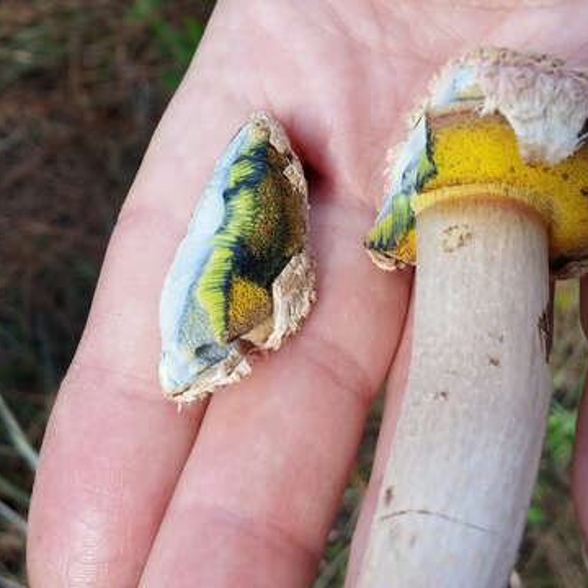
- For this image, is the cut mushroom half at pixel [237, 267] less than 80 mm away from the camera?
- Nope
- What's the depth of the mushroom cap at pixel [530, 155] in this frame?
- ~13.1 cm
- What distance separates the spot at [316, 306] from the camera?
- ~16.2 cm
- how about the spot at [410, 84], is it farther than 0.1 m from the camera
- Yep
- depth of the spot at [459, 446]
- ~13.1 cm
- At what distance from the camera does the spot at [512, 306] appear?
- ~13.8 cm
